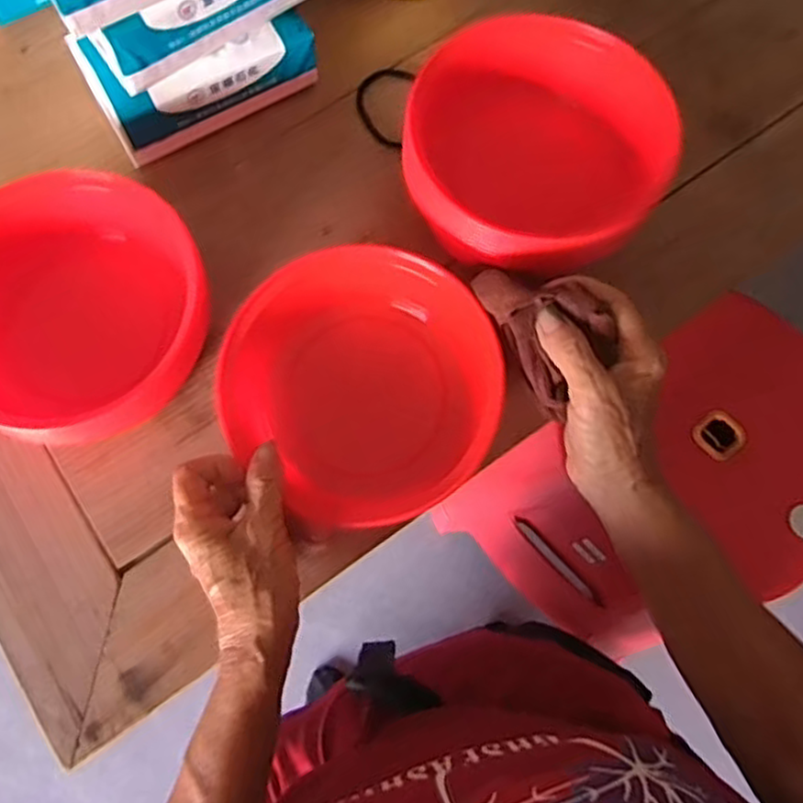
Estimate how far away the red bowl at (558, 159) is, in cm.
47.4
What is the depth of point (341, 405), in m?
0.425
